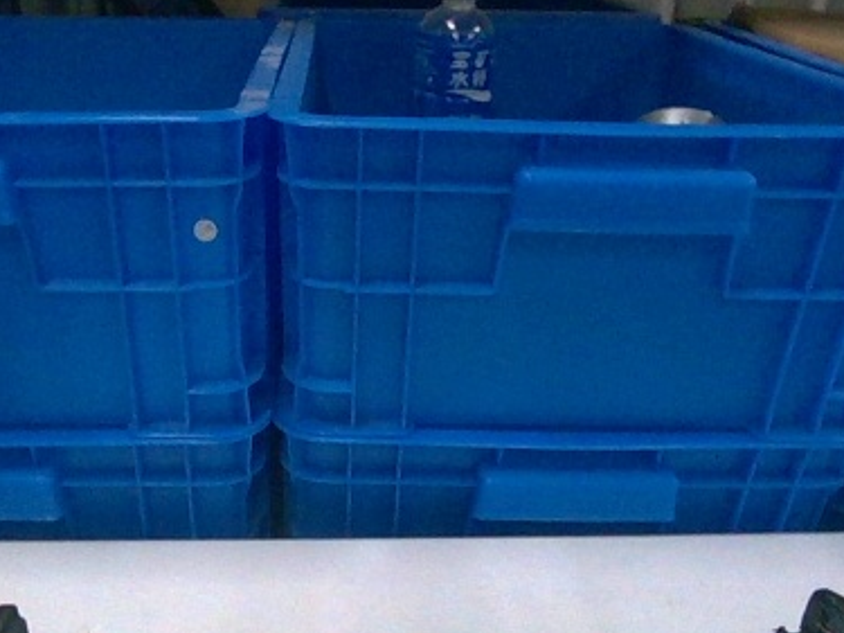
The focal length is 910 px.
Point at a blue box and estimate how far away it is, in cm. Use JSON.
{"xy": [428, 480], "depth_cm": 48.1}
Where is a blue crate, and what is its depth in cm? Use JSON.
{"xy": [552, 266], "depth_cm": 42.1}
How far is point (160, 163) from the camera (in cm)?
38.9
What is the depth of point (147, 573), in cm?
45.3
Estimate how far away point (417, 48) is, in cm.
69.7
